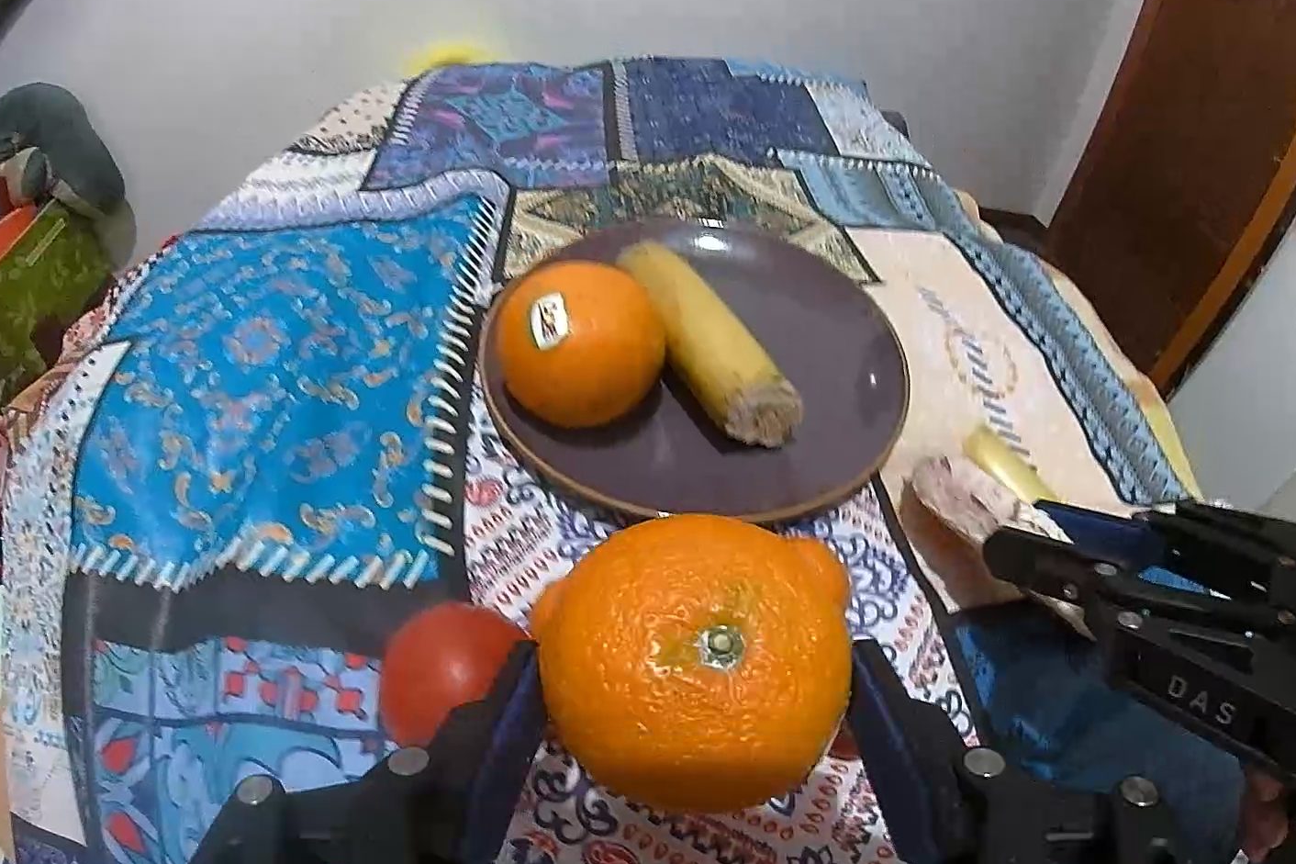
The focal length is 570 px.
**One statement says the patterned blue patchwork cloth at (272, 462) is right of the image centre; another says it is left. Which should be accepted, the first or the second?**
the second

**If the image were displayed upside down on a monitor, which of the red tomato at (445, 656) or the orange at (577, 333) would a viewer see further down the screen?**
the orange

